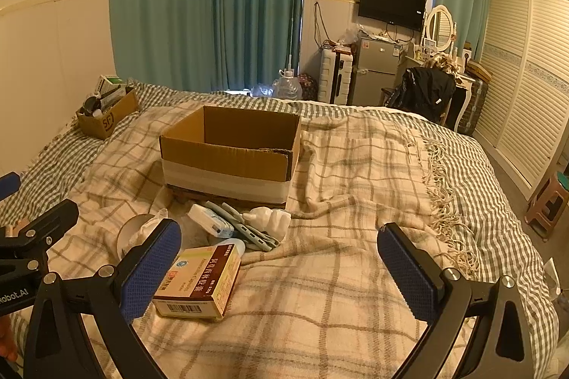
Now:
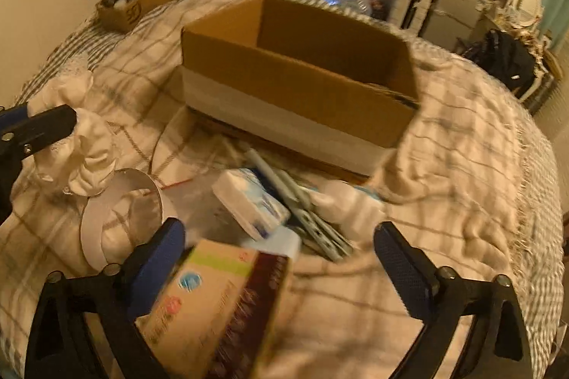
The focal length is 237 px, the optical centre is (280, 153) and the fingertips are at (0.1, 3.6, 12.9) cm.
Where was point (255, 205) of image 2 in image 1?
[211, 218]
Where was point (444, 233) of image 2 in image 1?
[352, 228]
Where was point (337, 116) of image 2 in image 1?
[250, 170]
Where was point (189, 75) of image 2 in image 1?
[166, 163]
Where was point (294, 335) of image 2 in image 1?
[243, 283]
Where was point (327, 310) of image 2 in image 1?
[262, 270]
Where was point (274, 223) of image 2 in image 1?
[224, 226]
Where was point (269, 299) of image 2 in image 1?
[224, 259]
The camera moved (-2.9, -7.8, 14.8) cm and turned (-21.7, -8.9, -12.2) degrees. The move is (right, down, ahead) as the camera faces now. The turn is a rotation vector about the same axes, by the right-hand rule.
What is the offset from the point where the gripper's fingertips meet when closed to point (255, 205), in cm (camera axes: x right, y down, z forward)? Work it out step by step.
Match in image 1: (211, 218)
Lens distortion: small
Without the rotation = (211, 218) rotated by (21.7, 8.9, 12.2) degrees = (249, 115)
Shift in y = 115 - 205 = -90 px
Pixels from centre = 115 - 153 = -38 px
Depth = (focal length × move down - pixels from centre × move ahead) / shift = (237 × (-7.8) - (-38) × 14.8) / (-90) = (-1848.6 - (-562.4)) / (-90) = -1286.2 / (-90) = 14.3 cm
Right of the camera ≈ -1.6 cm
Down from the camera ≈ 3.3 cm
From the fingertips = (right, down, depth) - fingertips = (-1.6, 3.3, 14.3) - (0.1, 3.6, 12.9) = (-1.7, -0.3, 1.4) cm
Would the fingertips close on that exact spot? maybe
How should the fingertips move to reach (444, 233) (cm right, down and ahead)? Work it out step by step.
Match in image 1: (352, 228)
Lens distortion: too large to triangulate
Depth by eye ≈ 21.3 cm
Right of the camera ≈ 19.0 cm
Down from the camera ≈ 9.2 cm
From the fingertips = (right, down, depth) - fingertips = (19.0, 9.2, 21.3) - (0.1, 3.6, 12.9) = (18.9, 5.6, 8.4) cm
Would the fingertips close on that exact spot? no
